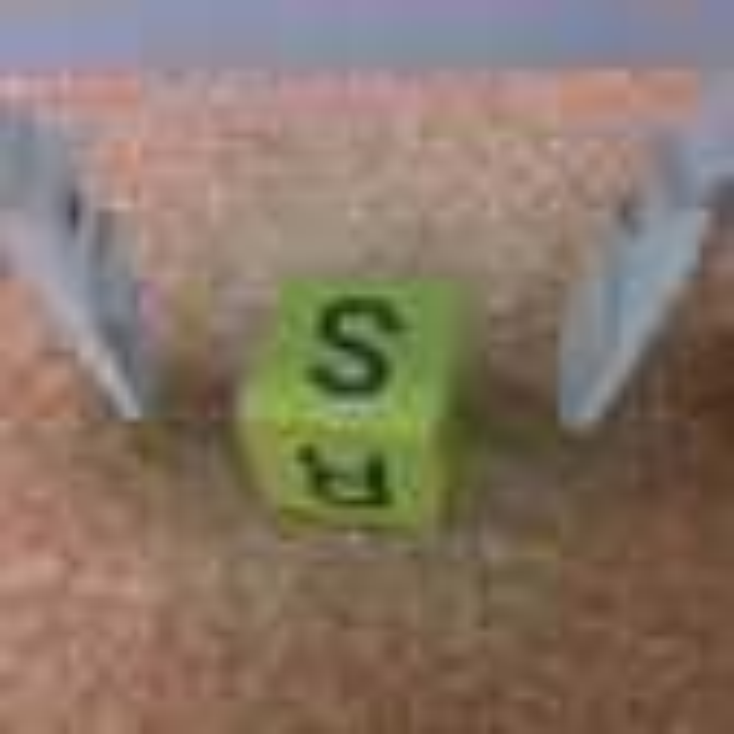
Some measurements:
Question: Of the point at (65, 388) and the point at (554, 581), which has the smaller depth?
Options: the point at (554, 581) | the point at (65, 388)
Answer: the point at (554, 581)

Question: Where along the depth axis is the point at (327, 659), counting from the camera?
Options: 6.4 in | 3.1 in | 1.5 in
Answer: 6.4 in

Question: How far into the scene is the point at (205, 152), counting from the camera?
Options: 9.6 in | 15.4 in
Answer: 9.6 in

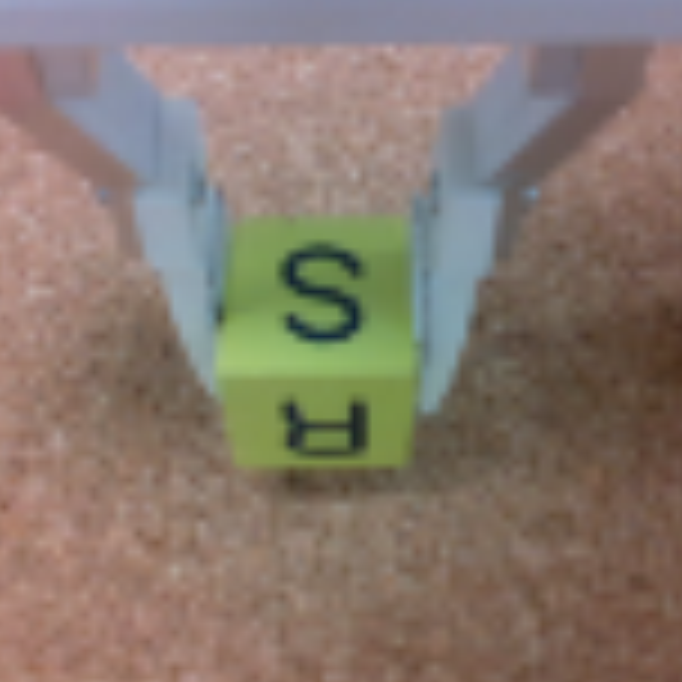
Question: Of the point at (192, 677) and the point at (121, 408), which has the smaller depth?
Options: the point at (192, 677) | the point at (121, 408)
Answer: the point at (192, 677)

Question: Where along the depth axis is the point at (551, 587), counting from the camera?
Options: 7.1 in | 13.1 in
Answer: 7.1 in

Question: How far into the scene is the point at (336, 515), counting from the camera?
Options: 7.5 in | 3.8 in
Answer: 7.5 in

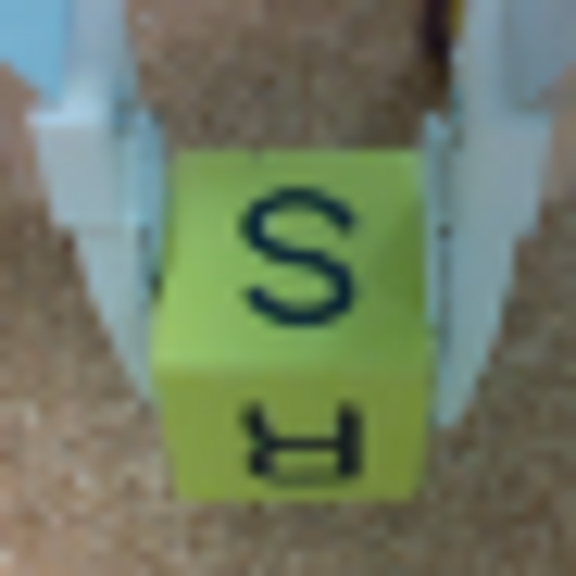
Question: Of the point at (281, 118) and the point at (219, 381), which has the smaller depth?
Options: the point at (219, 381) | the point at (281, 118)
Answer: the point at (219, 381)

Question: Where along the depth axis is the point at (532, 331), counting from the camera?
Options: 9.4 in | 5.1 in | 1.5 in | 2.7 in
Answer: 9.4 in

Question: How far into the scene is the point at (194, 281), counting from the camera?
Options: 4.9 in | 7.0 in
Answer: 7.0 in

